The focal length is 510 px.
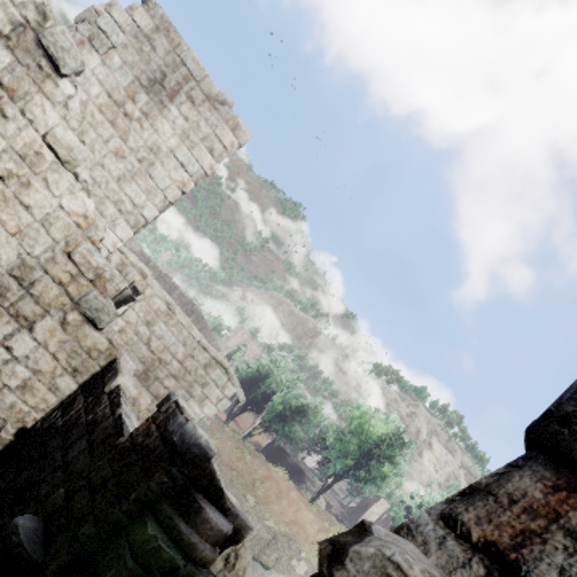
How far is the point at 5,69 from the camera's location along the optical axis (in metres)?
8.14

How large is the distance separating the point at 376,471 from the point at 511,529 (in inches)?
2082

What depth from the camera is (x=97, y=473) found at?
561 centimetres

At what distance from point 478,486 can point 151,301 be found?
14.1 meters

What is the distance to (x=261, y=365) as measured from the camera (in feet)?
188

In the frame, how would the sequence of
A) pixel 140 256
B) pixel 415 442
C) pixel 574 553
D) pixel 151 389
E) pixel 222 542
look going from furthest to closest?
pixel 415 442 > pixel 140 256 > pixel 151 389 > pixel 222 542 > pixel 574 553

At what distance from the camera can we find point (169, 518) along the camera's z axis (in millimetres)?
4698

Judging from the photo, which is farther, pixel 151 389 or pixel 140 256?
pixel 140 256

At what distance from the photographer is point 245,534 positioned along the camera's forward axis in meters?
5.42

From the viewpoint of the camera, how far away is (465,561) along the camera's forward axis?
1.52 m

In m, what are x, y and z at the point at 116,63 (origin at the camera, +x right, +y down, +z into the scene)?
(-4.41, -5.60, 13.42)

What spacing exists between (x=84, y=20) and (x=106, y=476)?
15.9 meters

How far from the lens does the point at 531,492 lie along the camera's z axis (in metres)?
1.73

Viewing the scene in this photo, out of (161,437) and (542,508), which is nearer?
(542,508)

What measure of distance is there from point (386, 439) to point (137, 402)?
150ft

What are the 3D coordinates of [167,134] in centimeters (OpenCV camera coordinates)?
(-325, -399, 1394)

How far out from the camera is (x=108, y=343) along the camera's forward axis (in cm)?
953

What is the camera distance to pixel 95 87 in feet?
43.5

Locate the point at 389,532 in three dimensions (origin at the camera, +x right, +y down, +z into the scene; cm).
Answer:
(31, 77, 157)

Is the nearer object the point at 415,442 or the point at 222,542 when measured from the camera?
the point at 222,542

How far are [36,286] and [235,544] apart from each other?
589 cm

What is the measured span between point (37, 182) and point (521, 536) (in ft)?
29.3

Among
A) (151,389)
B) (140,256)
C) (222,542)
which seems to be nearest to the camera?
(222,542)
